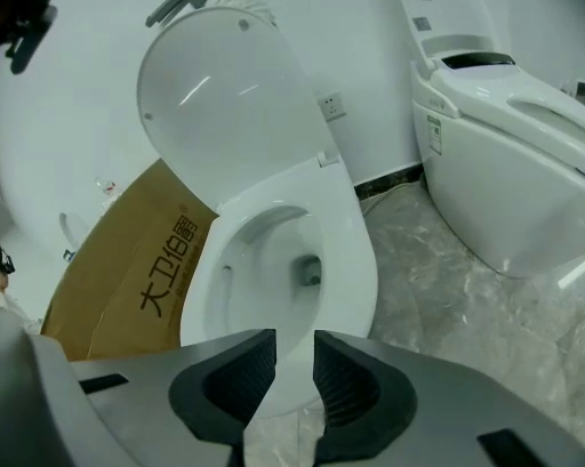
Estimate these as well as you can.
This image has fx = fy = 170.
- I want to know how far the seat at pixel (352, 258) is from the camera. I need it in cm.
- 19.5 centimetres
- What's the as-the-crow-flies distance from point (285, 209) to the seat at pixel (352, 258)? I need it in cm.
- 20.7 centimetres
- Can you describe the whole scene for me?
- A white toilet with its lid up stands on a grey marbled floor in front of a white wall, seen from above past a gripper with two black fingers. To the left is a brown cardboard box printed with Chinese characters, and to the right is a second, bulkier white toilet. A wall socket is visible between the two toilets.
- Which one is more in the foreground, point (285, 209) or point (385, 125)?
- point (285, 209)
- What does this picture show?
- A gripper is held over a white toilet with its lid raised, with a cardboard box on one side and another white toilet on the other.
